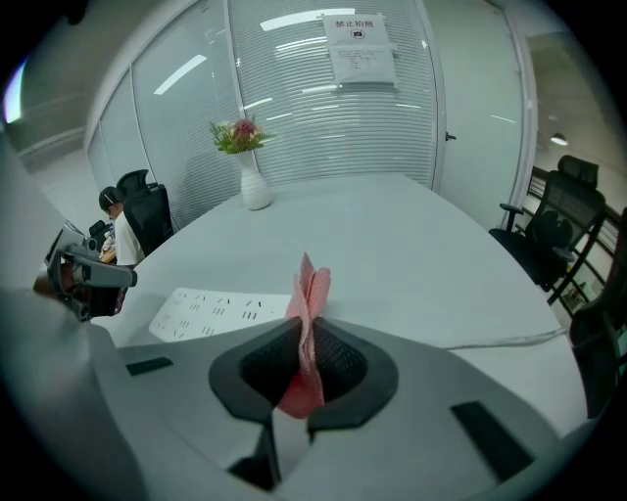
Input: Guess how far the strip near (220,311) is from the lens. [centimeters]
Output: ~15.4 centimeters.
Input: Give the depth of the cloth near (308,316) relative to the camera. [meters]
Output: ~0.098 meters.
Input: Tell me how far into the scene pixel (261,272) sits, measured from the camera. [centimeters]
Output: ~23.1 centimeters.
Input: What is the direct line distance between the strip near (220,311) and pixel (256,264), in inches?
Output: ~4.2 inches.
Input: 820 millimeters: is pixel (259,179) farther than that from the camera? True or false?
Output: False.
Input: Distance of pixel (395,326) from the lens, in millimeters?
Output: ~129 millimeters.
